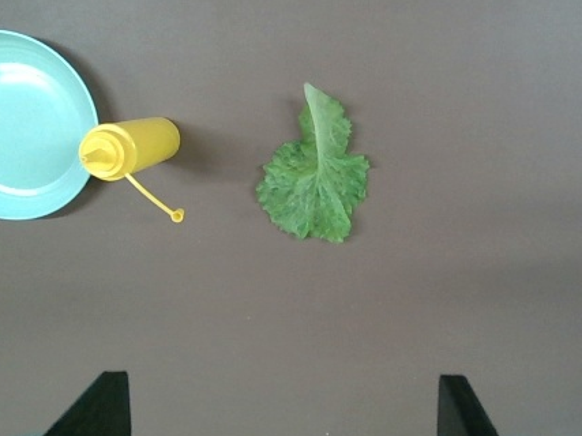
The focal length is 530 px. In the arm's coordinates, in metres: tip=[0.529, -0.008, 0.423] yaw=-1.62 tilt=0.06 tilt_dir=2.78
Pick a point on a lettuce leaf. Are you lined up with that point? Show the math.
Lettuce leaf: at (310, 192)
Going straight down, the gripper lands at: (317, 184)
Gap right in the picture: about -0.008 m
Gap up in the picture: about -0.009 m
Picture right, in the arm's axes = (cos(yaw), sin(yaw)) = (cos(-1.62), sin(-1.62)) = (-0.049, -0.999)
Picture up, in the arm's axes = (-sin(yaw), cos(yaw)) = (0.999, -0.049)
Move = gap right * picture right + gap up * picture up = -0.008 * (-0.049, -0.999) + (-0.009) * (0.999, -0.049) = (-0.009, 0.008) m
Goal = tip + move = (0.529, -0.008) + (-0.009, 0.008) = (0.520, 0.000) m
Length of the move = sqrt((-0.009)^2 + 0.008^2) = 0.012 m
Lined up (within 0.02 m)? 0.012 < 0.02, so yes
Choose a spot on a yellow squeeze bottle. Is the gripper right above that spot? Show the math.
Yellow squeeze bottle: at (116, 151)
Going straight down, the gripper lands at: (317, 184)
Gap right in the picture: about -0.160 m
Gap up in the picture: about 0.050 m
Picture right, in the arm's axes = (cos(yaw), sin(yaw)) = (cos(-1.62), sin(-1.62)) = (-0.049, -0.999)
Picture up, in the arm's axes = (-sin(yaw), cos(yaw)) = (0.999, -0.049)
Move = gap right * picture right + gap up * picture up = -0.160 * (-0.049, -0.999) + 0.050 * (0.999, -0.049) = (0.058, 0.157) m
Goal = tip + move = (0.529, -0.008) + (0.058, 0.157) = (0.587, 0.149) m
Length of the move = sqrt(0.058^2 + 0.157^2) = 0.167 m
Lined up (within 0.02 m)? 0.167 >= 0.02, so no
